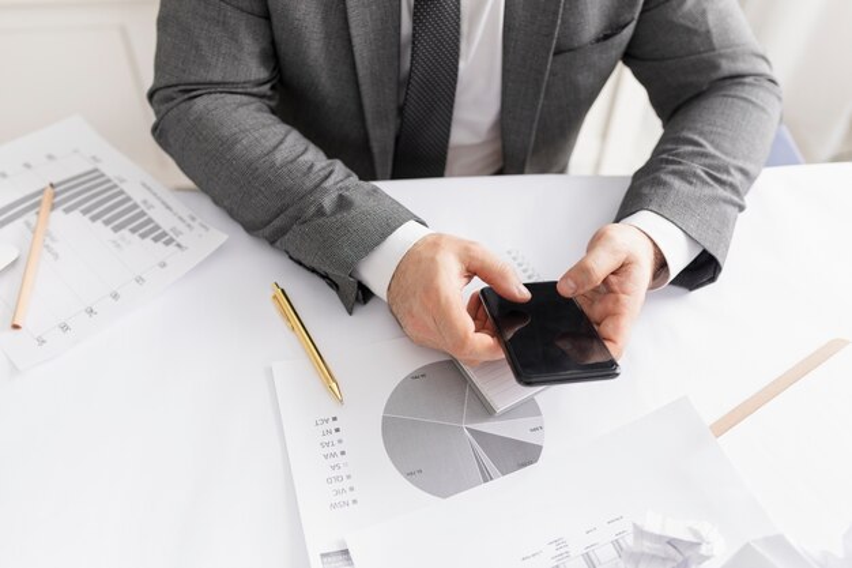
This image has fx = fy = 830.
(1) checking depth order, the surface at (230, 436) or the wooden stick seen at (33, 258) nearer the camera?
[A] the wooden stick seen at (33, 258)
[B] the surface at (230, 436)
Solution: [B] the surface at (230, 436)
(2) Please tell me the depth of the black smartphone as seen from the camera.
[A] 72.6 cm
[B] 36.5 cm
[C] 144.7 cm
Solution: [A] 72.6 cm
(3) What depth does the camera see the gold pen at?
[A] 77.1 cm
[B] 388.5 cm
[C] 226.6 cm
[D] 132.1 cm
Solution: [A] 77.1 cm
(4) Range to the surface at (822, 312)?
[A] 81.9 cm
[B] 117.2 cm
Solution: [A] 81.9 cm
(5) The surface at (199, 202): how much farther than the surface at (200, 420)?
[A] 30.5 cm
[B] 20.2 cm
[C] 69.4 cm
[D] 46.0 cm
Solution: [B] 20.2 cm
